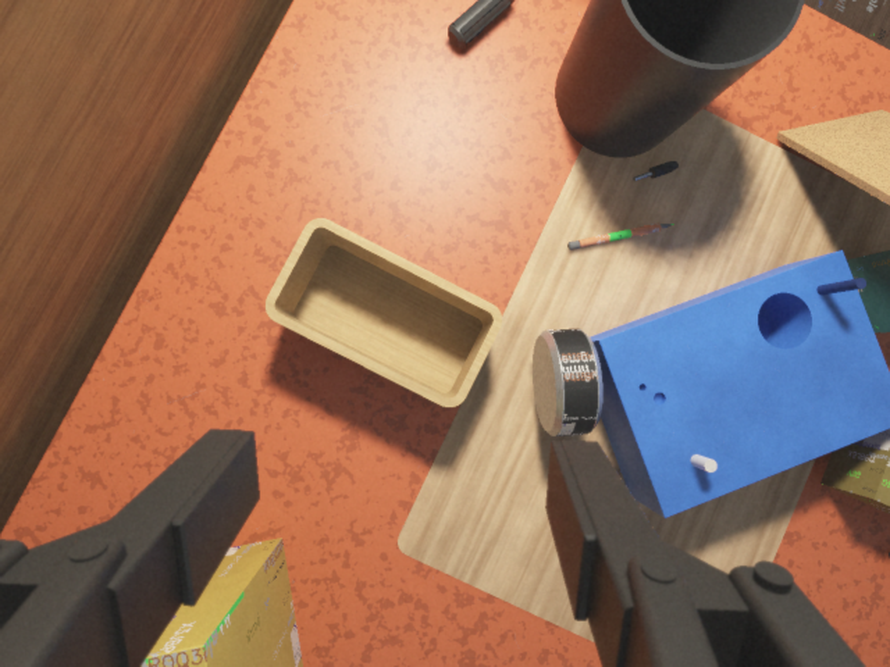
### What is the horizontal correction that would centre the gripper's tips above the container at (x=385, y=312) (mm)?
61

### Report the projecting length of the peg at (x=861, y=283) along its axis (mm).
38

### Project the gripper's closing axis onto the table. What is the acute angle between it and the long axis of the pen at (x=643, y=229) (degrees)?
14

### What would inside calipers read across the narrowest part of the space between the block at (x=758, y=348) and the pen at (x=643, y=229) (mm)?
68

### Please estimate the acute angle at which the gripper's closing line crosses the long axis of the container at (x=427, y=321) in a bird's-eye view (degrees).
25

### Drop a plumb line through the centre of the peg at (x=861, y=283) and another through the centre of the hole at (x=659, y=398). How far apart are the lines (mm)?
157

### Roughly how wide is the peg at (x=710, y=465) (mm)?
9

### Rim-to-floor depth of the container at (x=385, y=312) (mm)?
65

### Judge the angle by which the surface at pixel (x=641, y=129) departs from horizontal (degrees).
88

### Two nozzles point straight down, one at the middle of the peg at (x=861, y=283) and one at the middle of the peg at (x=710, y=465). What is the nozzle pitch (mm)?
169

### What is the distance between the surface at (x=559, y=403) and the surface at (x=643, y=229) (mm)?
191

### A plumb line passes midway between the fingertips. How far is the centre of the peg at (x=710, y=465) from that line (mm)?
226

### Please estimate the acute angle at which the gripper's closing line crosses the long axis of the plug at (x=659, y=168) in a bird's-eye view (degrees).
21

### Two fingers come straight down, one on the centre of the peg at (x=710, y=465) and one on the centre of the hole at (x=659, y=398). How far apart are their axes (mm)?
55

